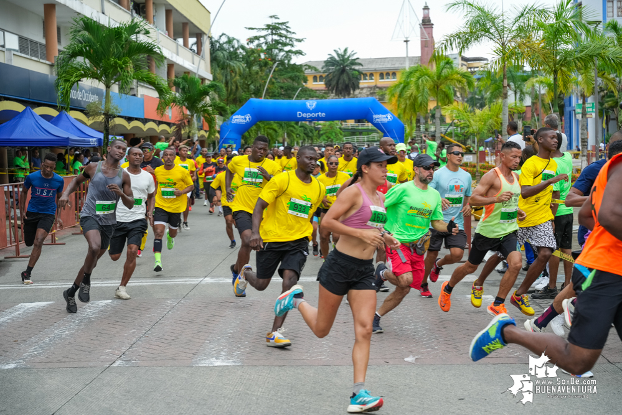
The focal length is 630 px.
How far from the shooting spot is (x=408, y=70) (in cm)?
3641

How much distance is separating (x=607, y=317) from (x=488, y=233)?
3.55m

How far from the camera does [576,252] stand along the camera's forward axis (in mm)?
5301

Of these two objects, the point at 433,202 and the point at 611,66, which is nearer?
the point at 433,202

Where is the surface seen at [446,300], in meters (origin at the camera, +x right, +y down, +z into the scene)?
(1.51, 1.05, 7.10)

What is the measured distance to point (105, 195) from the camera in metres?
7.79

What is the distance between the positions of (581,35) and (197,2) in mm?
33202

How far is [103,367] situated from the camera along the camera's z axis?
17.8ft

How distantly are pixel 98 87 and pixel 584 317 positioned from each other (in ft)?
87.6

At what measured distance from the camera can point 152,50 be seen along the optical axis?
18797 millimetres

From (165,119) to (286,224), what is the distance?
34762mm

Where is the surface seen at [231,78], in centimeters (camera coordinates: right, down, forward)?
(-678, -1105, 5428)

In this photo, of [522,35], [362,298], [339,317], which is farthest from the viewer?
[522,35]

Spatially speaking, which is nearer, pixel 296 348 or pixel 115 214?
pixel 296 348

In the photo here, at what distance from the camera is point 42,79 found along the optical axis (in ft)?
71.9

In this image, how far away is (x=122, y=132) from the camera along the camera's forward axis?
102 feet

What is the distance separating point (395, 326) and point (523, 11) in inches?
568

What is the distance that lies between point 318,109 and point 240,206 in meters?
20.2

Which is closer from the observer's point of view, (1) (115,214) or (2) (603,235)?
(2) (603,235)

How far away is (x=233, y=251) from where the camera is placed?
1226 centimetres

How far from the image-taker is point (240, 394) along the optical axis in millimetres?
4711

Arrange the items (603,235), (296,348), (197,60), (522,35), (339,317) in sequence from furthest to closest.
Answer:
(197,60) → (522,35) → (339,317) → (296,348) → (603,235)

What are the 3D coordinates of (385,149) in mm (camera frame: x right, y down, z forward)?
(1139, -892, 9648)
